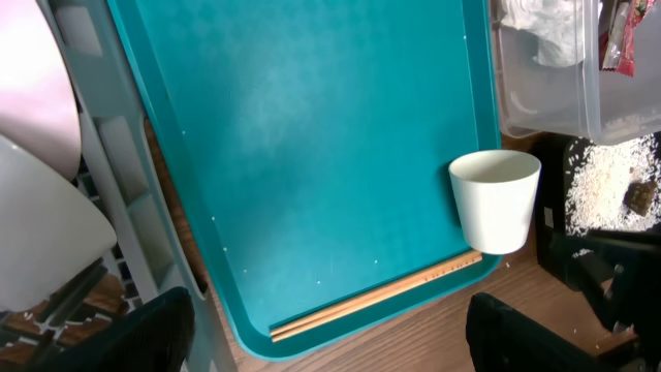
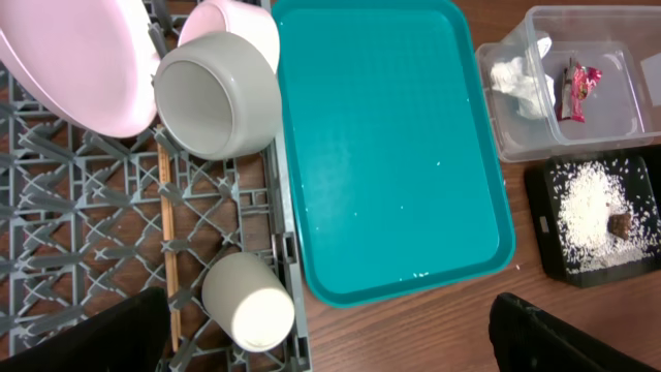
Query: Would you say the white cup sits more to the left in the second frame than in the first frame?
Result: Yes
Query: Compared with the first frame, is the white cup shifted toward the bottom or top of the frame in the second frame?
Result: Bottom
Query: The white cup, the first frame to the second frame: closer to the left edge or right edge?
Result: Left edge
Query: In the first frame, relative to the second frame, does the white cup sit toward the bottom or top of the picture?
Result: Top
